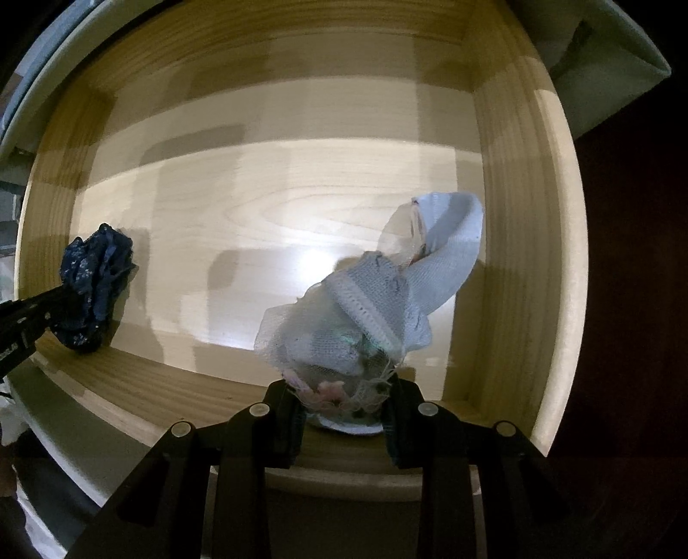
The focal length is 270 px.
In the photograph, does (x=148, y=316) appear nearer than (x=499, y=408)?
No

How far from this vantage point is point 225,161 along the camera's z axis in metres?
0.137

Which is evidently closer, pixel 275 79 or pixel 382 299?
pixel 382 299

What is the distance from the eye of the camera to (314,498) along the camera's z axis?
8.3cm

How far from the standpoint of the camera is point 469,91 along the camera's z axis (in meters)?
0.121

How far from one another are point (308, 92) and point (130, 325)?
0.202 m

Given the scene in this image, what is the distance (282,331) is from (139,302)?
13.5cm

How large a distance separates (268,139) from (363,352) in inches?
5.02

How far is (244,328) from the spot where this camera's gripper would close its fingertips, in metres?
0.059

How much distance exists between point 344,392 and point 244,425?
0.036m

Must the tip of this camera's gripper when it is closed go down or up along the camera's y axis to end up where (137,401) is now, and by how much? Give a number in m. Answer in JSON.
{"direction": "down", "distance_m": 0.027}

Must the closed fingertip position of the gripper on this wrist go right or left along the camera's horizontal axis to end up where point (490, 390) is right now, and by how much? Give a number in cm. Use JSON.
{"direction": "right", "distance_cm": 6.9}

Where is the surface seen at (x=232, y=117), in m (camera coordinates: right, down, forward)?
(-0.071, -0.109, 0.136)

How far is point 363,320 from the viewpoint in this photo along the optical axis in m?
0.085

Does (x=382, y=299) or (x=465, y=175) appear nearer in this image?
(x=382, y=299)

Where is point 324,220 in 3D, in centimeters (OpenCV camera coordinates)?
(-0.9, -3.4, 13.3)

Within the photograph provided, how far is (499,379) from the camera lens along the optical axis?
0.101 metres

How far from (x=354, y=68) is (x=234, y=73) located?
8.7 centimetres

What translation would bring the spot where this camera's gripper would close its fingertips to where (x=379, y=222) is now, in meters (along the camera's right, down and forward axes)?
(0.018, -0.069, 0.001)

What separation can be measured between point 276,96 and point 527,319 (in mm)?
181

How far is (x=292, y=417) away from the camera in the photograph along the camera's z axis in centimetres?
7.7

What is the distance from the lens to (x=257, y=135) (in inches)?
5.29

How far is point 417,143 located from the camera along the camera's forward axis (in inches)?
4.97

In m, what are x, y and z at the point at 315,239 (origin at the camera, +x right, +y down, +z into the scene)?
(-0.014, -0.024, 0.134)

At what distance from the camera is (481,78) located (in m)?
0.106
